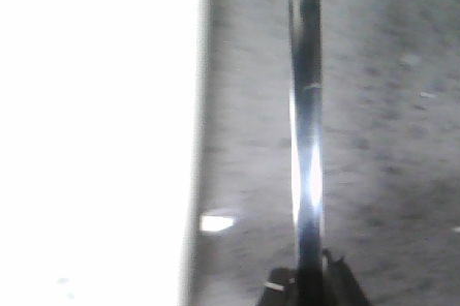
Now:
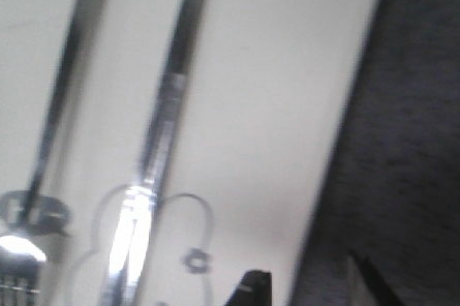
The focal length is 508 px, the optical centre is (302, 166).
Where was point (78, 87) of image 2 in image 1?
out of view
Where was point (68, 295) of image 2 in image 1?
out of view
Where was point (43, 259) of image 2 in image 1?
out of view
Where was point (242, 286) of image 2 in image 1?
on the gripper
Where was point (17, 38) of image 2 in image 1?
out of view
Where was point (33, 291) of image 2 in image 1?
out of view
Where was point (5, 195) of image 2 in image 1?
out of view
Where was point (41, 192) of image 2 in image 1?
out of view
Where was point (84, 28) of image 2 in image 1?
out of view
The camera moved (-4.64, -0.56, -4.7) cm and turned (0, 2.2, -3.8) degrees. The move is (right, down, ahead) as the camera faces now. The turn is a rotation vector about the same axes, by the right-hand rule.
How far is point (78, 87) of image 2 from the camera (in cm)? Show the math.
In image 1: out of view, so can't triangulate
Estimated depth ≈ 20.9 cm
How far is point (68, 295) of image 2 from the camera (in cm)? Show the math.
In image 1: out of view, so can't triangulate
Estimated depth ≈ 21.4 cm
